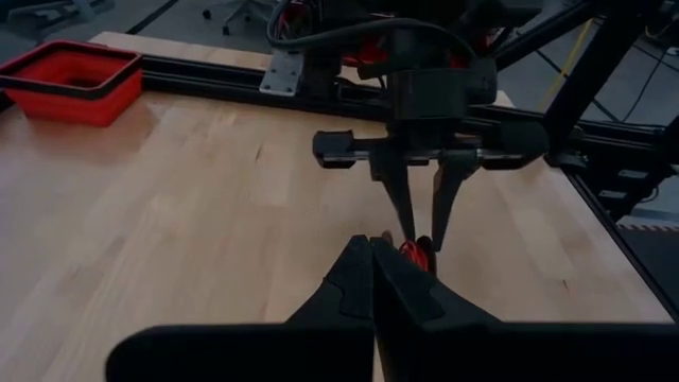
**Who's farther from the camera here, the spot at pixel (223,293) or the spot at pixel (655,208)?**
I think the spot at pixel (655,208).

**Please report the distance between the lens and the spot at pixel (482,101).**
Close to 242 mm.

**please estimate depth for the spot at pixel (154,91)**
It's roughly 473 mm from the lens.

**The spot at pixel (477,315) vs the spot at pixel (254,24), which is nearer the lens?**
The spot at pixel (477,315).

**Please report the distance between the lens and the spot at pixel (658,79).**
Depth: 3206 mm.

